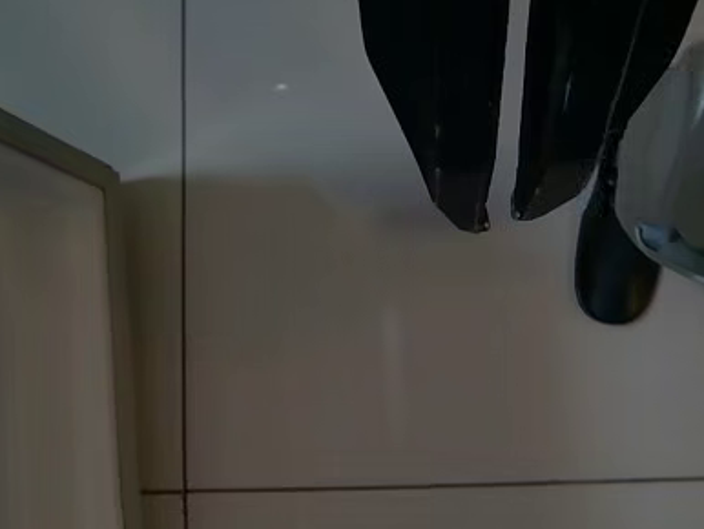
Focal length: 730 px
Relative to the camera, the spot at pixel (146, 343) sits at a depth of 65.4 centimeters.
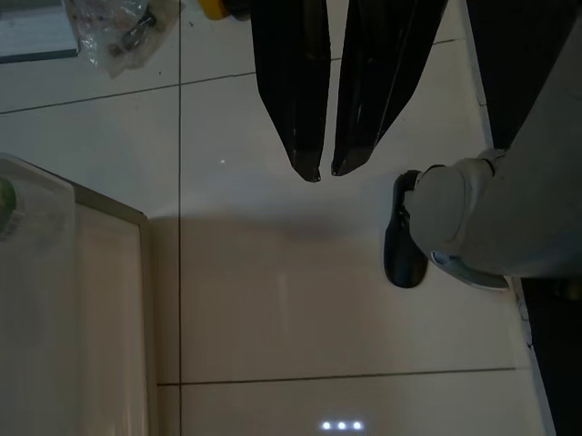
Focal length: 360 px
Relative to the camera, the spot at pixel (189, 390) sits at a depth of 58.0 centimeters.
